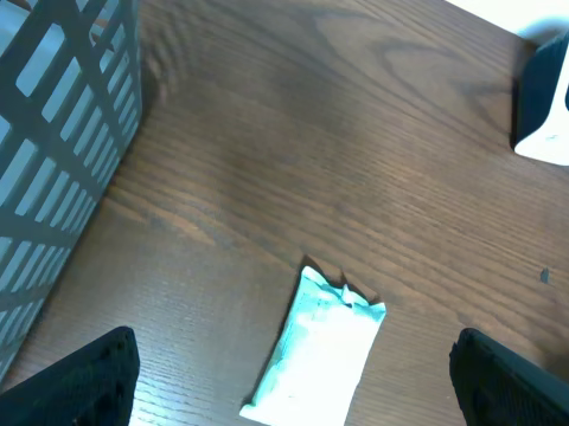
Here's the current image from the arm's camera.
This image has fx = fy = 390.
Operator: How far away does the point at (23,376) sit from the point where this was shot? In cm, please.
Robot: The camera is 29.0 centimetres from the point at (23,376).
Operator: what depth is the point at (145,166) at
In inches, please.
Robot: Estimated at 13.3 inches.
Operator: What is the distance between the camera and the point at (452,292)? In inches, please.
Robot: The camera is 14.8 inches from the point at (452,292).
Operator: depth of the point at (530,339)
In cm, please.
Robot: Its depth is about 38.5 centimetres.
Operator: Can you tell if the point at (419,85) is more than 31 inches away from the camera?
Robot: no
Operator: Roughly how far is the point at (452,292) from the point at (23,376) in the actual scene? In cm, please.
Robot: Around 37.5 centimetres, point to point.
